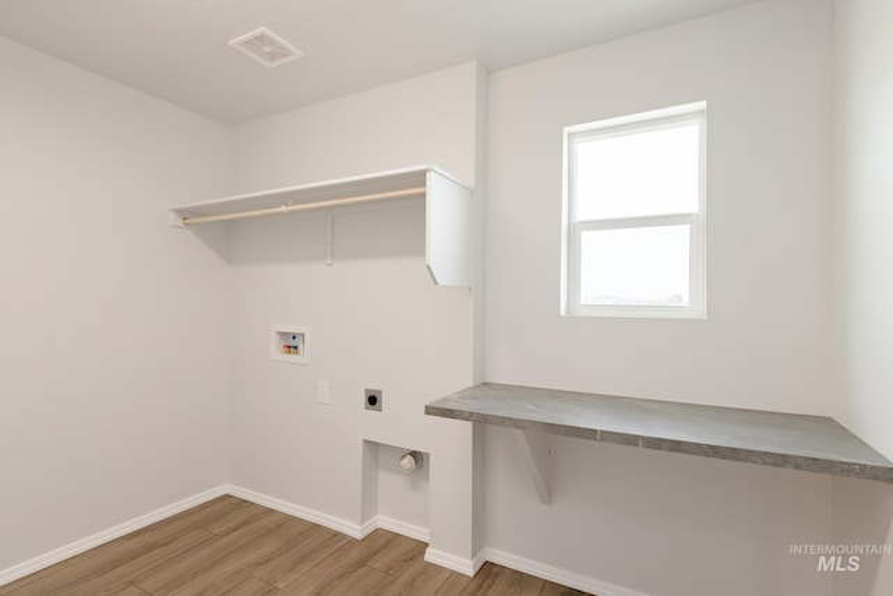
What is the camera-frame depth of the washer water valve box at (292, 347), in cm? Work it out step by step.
Edges: (270, 344), (309, 344)
True span parallel to the image plane ≈ 24.5 cm
Apparent span = 309 - 270 = 39 px
Focal length ≈ 440 px
Depth = focal length · true span / apparent span = 440 · 24.5 / 39 = 276.4 cm
